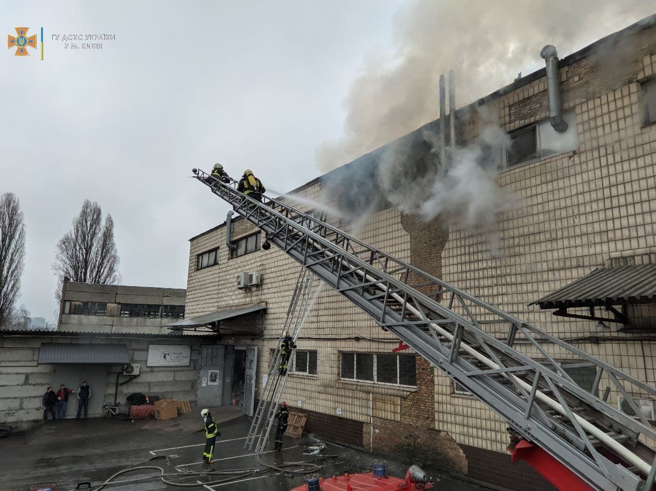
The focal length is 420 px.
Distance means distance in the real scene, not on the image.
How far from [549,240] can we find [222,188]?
929cm

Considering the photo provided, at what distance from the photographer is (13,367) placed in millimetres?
14586

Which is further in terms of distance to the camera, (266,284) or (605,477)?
(266,284)

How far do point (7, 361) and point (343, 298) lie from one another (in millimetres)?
12109

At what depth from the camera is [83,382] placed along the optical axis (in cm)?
1571

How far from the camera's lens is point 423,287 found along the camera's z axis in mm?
10328

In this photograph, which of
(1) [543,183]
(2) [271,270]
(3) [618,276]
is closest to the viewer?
(3) [618,276]

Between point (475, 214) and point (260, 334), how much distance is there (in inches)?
389

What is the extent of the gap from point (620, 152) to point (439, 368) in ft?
16.8

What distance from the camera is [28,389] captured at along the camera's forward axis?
48.2 feet

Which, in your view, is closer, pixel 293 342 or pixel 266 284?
pixel 293 342

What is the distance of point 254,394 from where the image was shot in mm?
15672

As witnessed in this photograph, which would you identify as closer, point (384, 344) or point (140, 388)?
point (384, 344)

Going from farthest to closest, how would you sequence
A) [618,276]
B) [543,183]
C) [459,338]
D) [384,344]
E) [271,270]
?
[271,270] > [384,344] > [543,183] > [618,276] > [459,338]

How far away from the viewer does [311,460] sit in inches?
413

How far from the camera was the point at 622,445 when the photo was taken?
14.1 feet

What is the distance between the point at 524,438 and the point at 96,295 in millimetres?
36801

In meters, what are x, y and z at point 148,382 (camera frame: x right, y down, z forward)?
(-7.43, 5.66, 17.23)

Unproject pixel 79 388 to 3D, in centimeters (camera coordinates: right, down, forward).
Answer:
(-932, 536, 1560)

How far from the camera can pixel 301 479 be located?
9.16 m

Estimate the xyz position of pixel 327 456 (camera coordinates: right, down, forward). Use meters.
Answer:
(-0.02, 5.44, 10.73)

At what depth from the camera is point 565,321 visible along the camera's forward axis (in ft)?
24.9

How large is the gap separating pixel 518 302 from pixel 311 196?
792 centimetres
